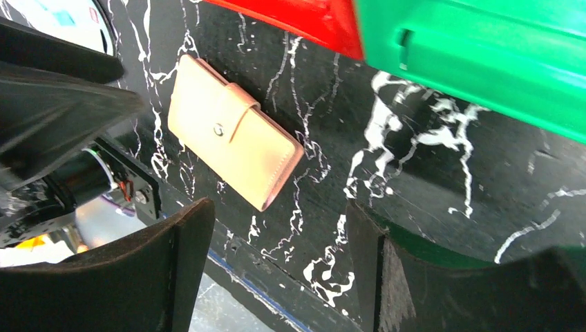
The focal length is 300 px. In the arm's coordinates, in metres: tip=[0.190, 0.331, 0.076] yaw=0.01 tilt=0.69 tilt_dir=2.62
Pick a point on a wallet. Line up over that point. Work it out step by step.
Wallet: pixel (220, 124)
Spot straight below the gripper: (334, 156)
Gap right in the image ≈ -0.076 m
Gap up in the image ≈ 0.012 m
Image right, in the arm's axes = (cos(yaw), sin(yaw)) = (cos(0.01), sin(0.01)) = (1.000, 0.010)
Image up, in the arm's axes = (-sin(yaw), cos(yaw)) = (-0.010, 1.000)
Move = gap right × image right + gap up × image up = -0.076 × (1.000, 0.010) + 0.012 × (-0.010, 1.000) = (-0.076, 0.011) m
Goal = tip + move = (0.190, 0.331) + (-0.076, 0.011) = (0.114, 0.342) m
Length of the move = √((-0.076)² + 0.011²) = 0.077 m
Lined up already (within 0.02 m)? 0.077 ≥ 0.02, so no
